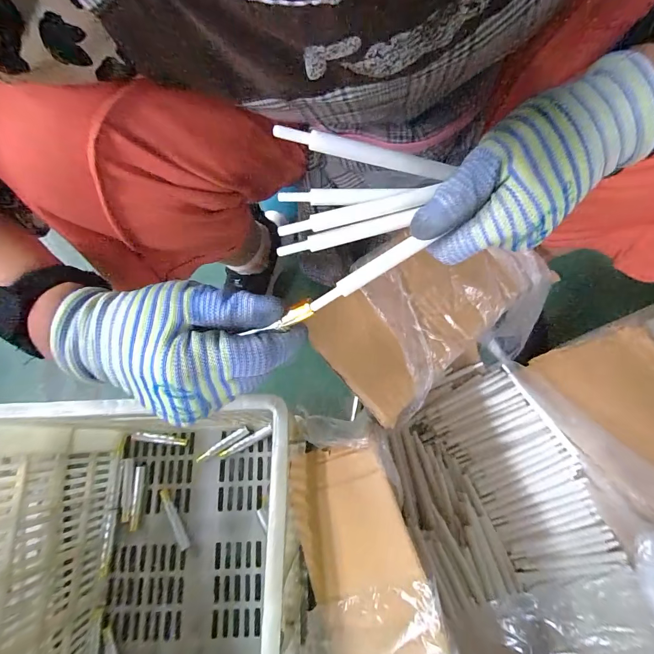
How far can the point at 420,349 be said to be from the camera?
320mm

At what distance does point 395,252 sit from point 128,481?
1.857 ft

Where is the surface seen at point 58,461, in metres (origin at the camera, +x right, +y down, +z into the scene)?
(-0.345, 0.173, 0.448)

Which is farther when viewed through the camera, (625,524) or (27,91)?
(625,524)

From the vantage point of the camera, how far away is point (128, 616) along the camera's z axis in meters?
0.504

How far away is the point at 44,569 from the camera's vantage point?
0.421 metres

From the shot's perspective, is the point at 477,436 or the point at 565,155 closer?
the point at 565,155

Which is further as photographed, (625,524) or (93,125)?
(625,524)

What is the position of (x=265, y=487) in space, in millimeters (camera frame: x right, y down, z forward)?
(-95, 248, 538)

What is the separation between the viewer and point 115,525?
0.526 m

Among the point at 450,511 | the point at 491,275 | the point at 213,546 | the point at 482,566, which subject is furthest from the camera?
the point at 213,546

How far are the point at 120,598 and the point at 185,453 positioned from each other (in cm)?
21.6

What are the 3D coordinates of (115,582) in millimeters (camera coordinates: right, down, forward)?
(-313, 378, 516)

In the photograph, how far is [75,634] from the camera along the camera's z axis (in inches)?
18.50

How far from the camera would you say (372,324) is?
0.322m

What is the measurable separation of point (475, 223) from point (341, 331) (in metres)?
0.158

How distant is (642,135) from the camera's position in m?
0.176

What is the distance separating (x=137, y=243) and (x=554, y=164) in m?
0.270

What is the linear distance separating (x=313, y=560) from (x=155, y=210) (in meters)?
0.341

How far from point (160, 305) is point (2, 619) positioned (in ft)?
1.422

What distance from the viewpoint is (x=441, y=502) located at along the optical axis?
1.574ft

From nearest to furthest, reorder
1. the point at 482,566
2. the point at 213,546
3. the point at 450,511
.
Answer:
the point at 482,566 < the point at 450,511 < the point at 213,546

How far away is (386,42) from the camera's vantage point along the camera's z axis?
0.148m
